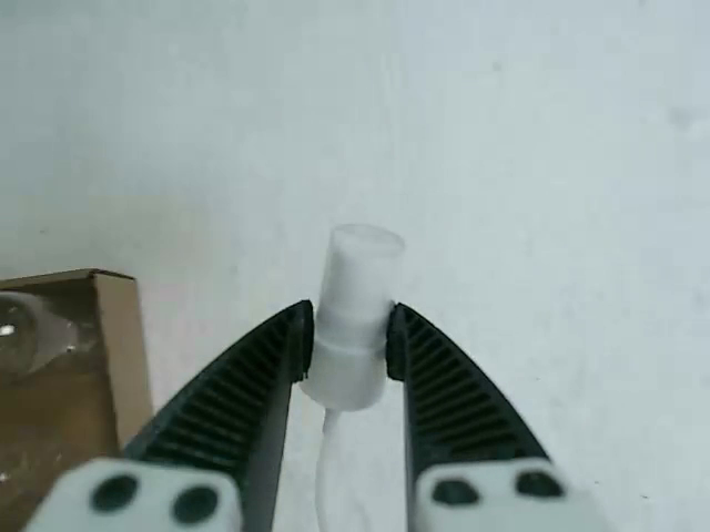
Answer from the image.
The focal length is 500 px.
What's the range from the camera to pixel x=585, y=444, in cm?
28cm
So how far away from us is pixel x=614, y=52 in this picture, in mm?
312mm
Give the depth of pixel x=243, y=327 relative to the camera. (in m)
0.29m
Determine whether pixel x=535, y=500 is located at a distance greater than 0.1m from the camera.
no
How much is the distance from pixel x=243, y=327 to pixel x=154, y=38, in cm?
18cm
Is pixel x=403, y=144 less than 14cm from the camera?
no
